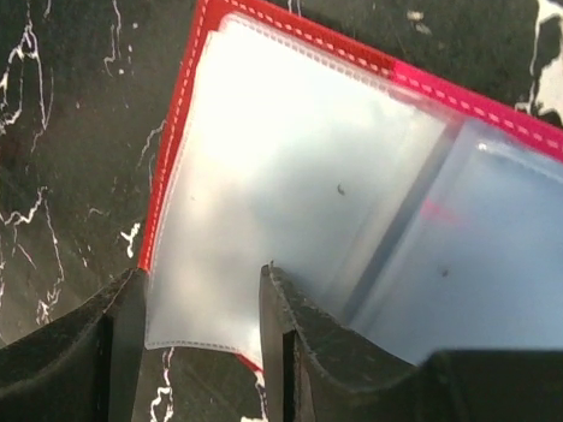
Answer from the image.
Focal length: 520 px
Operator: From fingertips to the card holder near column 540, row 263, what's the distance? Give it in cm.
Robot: Around 8.4 cm
